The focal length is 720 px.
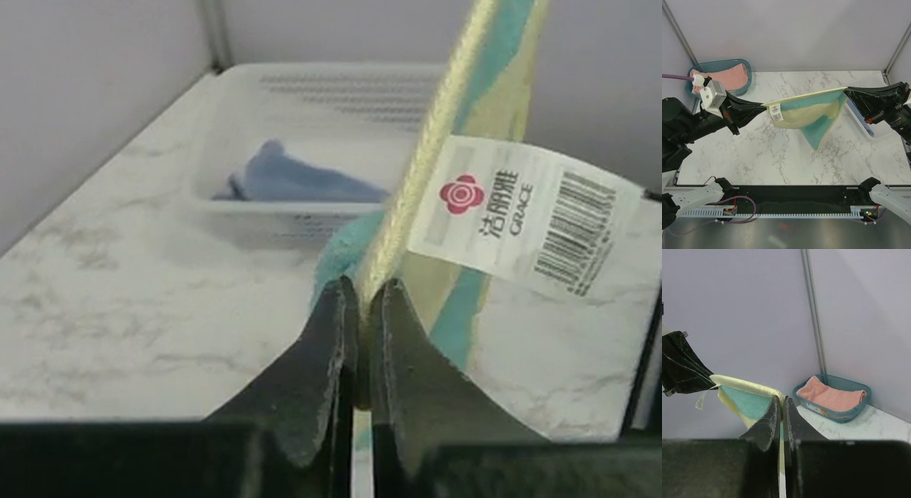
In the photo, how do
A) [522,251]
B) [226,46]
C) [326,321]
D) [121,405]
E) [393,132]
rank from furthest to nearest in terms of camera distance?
[226,46] → [393,132] → [121,405] → [522,251] → [326,321]

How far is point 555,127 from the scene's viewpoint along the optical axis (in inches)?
36.27

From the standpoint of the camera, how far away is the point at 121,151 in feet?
3.231

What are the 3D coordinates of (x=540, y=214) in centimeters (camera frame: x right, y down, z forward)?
(4.2, -0.7, 14.0)

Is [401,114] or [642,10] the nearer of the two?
[642,10]

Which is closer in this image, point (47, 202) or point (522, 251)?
point (522, 251)

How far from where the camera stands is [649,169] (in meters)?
0.899

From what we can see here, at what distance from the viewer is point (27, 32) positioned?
2.661 ft

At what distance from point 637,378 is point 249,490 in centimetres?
73.7

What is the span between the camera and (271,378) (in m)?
0.092

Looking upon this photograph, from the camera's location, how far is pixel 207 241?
0.859 meters

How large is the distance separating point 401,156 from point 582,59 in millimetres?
254

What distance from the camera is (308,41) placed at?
3.389 feet

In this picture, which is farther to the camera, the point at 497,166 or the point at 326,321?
the point at 497,166

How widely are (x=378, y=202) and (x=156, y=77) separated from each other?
44.8 cm

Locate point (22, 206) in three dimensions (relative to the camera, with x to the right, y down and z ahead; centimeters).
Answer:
(-37.4, -5.4, 89.1)

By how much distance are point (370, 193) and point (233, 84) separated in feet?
0.867

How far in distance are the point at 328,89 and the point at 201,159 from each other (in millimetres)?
219

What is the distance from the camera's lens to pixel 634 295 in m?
0.761

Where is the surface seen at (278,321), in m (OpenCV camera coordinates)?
(-0.054, 0.076, 0.775)

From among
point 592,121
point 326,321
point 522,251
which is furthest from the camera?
point 592,121

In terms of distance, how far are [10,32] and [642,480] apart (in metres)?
0.878

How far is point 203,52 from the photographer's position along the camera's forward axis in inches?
43.54
